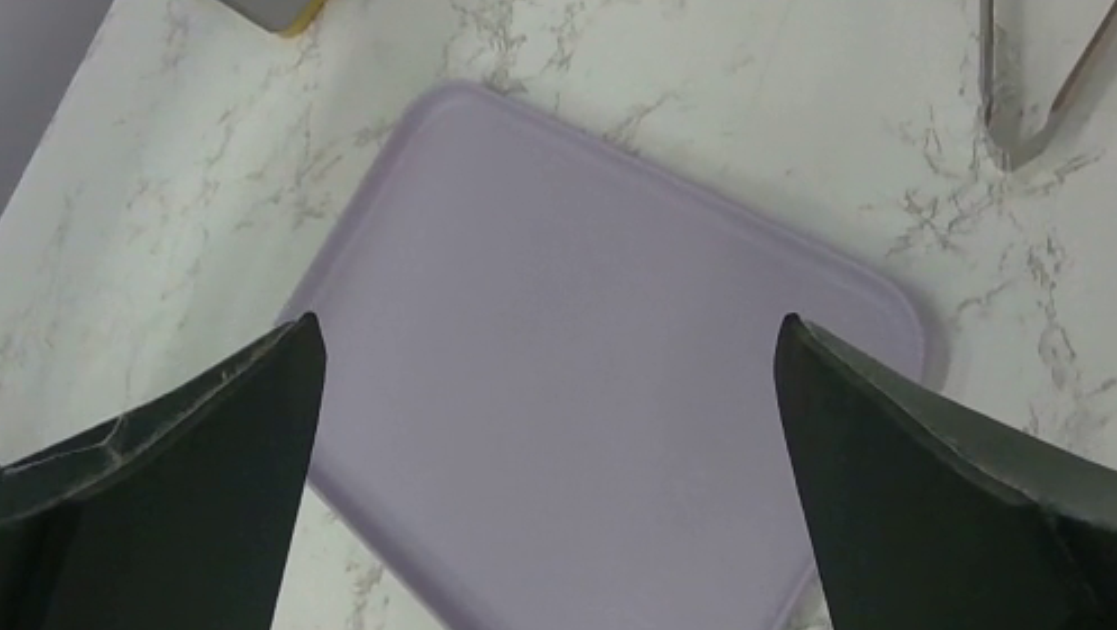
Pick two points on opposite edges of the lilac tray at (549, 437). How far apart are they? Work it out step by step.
Real size: about 22.4 cm
Edge pixels: (452, 629), (686, 183)
Size in pixels = sqrt((686 - 452)^2 + (629 - 183)^2) = 504 px
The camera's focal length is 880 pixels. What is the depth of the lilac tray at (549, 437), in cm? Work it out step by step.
Depth = focal length * real size / size in pixels = 880 * 22.4 / 504 = 39.1 cm
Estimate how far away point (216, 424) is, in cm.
10.3
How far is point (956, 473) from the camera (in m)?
0.085
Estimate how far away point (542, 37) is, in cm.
48.3
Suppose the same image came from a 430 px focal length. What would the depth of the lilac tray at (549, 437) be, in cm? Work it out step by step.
Depth = focal length * real size / size in pixels = 430 * 22.4 / 504 = 19.1 cm
